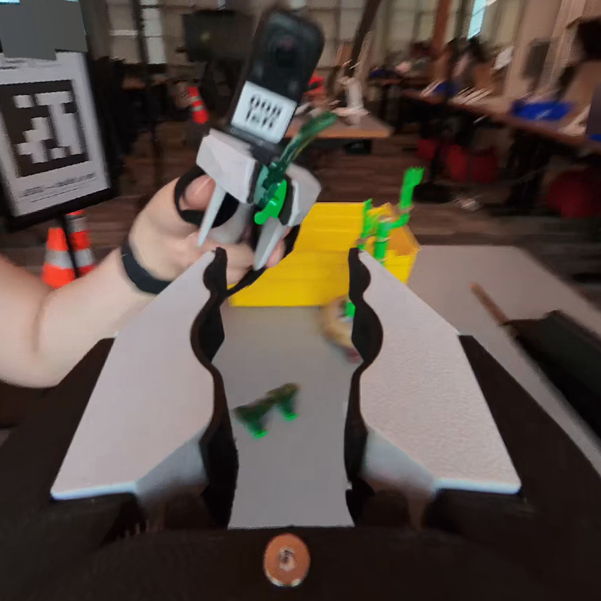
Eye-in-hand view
Q1. Which one is closer up, the yellow bin @ (312, 262) or the table @ (536, 298)?
A1. The yellow bin.

Q2. How far is the bamboo model @ (383, 216) from me, looking through this camera?
A2. Approx. 44.5 cm.

Q3. how far away is the surface at (440, 159) from the camera in this shot
A3. Approx. 420.0 cm.

Q4. what's the real distance the table @ (536, 298) to the yellow bin @ (312, 262)
A4. Approx. 39.4 cm.

Q5. Could you check which is nearer to the camera, the surface at (251, 60) or the surface at (480, 110)?
A5. The surface at (251, 60).

Q6. Please compute the straight-line distance between the surface at (499, 101) and the bamboo model @ (383, 216).
A6. Approx. 357.5 cm.

Q7. Estimate depth: the surface at (587, 522).
A7. Approx. 6.0 cm.

